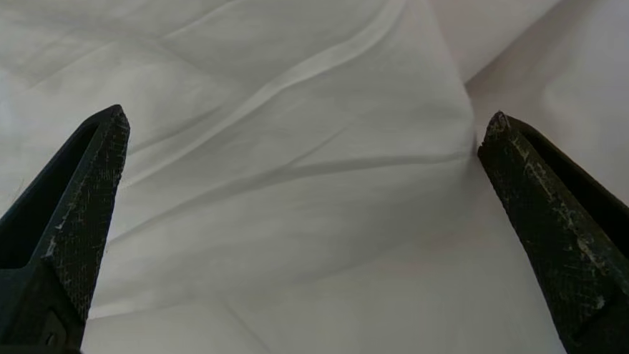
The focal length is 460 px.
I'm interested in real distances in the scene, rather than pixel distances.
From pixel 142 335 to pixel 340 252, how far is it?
13.9 cm

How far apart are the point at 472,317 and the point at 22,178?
159 millimetres

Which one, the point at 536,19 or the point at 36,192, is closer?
the point at 36,192

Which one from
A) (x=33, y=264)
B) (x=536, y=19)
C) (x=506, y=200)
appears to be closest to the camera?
(x=33, y=264)

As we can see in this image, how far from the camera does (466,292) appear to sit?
144mm

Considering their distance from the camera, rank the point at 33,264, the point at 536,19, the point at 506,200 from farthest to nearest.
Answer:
the point at 536,19
the point at 506,200
the point at 33,264

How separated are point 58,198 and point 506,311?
120 millimetres

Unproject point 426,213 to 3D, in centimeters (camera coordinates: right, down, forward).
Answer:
(3.2, 1.0, 13.9)

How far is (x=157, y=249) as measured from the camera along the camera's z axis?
14.5 cm

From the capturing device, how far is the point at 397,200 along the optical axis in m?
0.129

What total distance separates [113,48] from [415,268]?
114mm

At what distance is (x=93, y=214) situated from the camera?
0.091m

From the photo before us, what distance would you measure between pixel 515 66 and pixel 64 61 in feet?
0.461

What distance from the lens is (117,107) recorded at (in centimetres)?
11.0

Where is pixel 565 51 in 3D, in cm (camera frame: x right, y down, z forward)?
(7.5, -3.8, 14.4)

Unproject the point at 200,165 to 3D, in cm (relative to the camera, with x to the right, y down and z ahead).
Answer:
(-3.3, -0.3, 13.2)

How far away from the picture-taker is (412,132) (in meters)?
0.121

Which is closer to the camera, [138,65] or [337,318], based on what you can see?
[138,65]

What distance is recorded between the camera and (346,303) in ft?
0.548

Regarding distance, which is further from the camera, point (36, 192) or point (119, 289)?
point (119, 289)

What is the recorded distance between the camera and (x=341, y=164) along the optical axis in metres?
0.124

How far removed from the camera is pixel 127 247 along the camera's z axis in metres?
0.147
